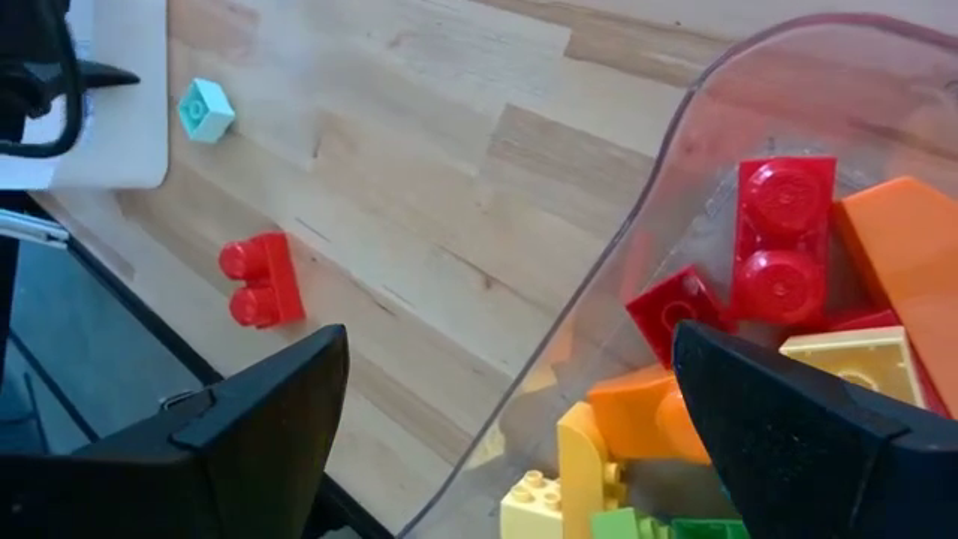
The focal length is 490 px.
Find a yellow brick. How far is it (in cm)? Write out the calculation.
Pixel: (530, 506)
Endpoints: (500, 504), (560, 504)
Span in the image = 560 - 500 = 60 px
True span ≈ 2.9 cm
Distance from the camera = focal length · true span / span in the image = 490 · 2.9 / 60 = 23.7 cm
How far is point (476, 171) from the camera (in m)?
0.272
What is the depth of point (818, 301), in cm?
16.8
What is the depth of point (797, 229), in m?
0.172
